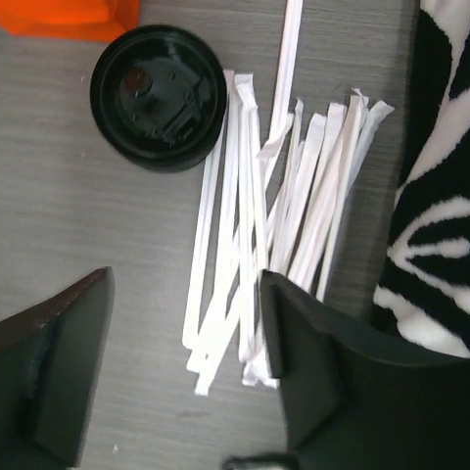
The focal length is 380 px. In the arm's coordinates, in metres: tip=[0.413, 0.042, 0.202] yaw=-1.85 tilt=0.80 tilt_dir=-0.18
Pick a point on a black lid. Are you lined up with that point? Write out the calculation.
Black lid: pixel (159, 93)
Where the gripper would land if lowered vertically: (209, 238)
Error right in the image: about -0.034 m
Error up in the image: about 0.108 m
Image right, in the arm's axes = (cos(yaw), sin(yaw)) = (cos(-1.85), sin(-1.85)) = (-0.276, -0.961)
Image up, in the arm's axes = (-sin(yaw), cos(yaw)) = (0.961, -0.276)
Move = error right * image right + error up * image up = -0.034 * (-0.276, -0.961) + 0.108 * (0.961, -0.276) = (0.113, 0.003) m
Goal = tip + move = (0.413, 0.042) + (0.113, 0.003) = (0.526, 0.045) m
Length of the move = sqrt(0.113^2 + 0.003^2) = 0.113 m
Lined up (within 0.02 m)? 0.113 >= 0.02, so no
